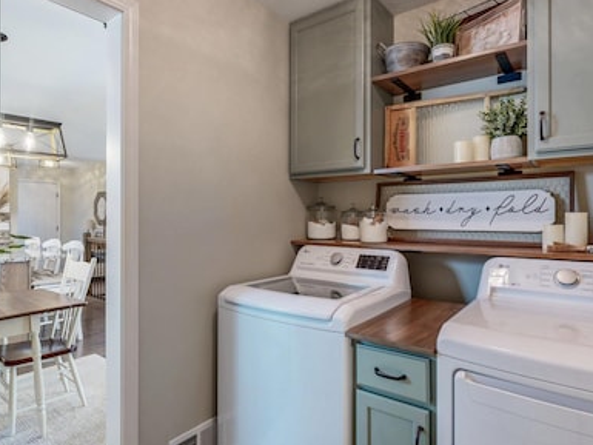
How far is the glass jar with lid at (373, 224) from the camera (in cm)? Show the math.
Edges: (372, 206), (372, 243)
True span ~ 19.2 cm
Span in the image = 243 - 206 = 37 px
Focal length ~ 370 px
Depth = focal length * true span / span in the image = 370 * 19.2 / 37 = 192.0 cm
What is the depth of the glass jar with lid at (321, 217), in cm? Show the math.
Edges: (322, 199), (322, 240)
True span ~ 23.8 cm
Span in the image = 240 - 199 = 41 px
Depth = focal length * true span / span in the image = 370 * 23.8 / 41 = 214.8 cm
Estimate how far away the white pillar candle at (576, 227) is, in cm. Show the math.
Edges: (576, 211), (576, 247)
True span ~ 13.7 cm
Span in the image = 247 - 211 = 36 px
Depth = focal length * true span / span in the image = 370 * 13.7 / 36 = 140.8 cm
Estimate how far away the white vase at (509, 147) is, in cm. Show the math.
Edges: (490, 147), (524, 147)
True span ~ 13.6 cm
Span in the image = 524 - 490 = 34 px
Depth = focal length * true span / span in the image = 370 * 13.6 / 34 = 148.0 cm
